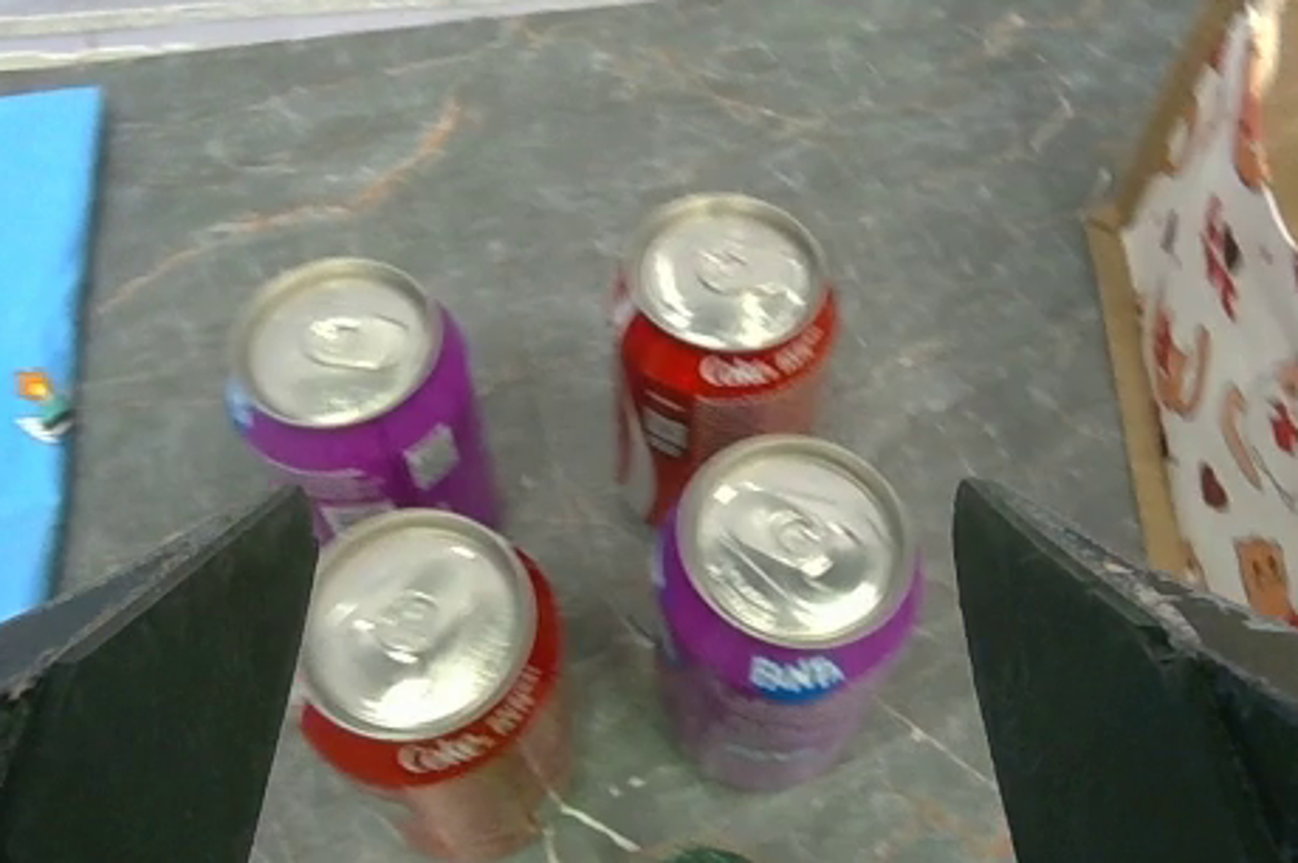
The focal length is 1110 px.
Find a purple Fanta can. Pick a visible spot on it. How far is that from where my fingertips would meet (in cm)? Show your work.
Where the fingertips would meet: pixel (628, 506), depth ~ 14.9 cm
Purple Fanta can: pixel (788, 576), depth ~ 25.4 cm
Ahead = object depth - fingertip depth = 25.4 - 14.9 = 10.5 cm
Right of the fingertips ~ 3.5 cm
Down from the fingertips ~ 3.0 cm
Total distance = sqrt(ahead**2 + right**2 + down**2) = sqrt(10.5**2 + 3.5**2 + 3.0**2) = 11.5 cm
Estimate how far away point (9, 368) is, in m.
0.402
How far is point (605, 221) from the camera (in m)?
0.461
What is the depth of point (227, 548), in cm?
11.9
